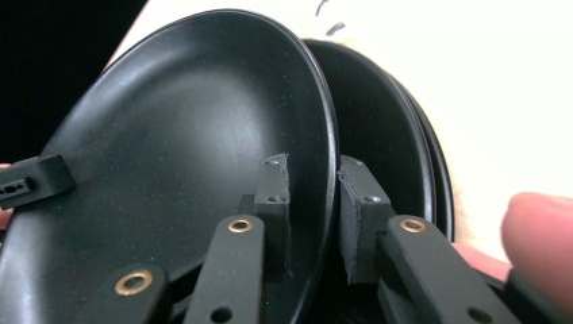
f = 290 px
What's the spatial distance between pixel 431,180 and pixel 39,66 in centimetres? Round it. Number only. 106
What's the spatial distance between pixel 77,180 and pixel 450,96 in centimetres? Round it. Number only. 24
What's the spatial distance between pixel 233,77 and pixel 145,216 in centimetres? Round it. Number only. 10
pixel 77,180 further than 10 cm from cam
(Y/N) Y.
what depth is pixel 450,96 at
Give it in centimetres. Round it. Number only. 14
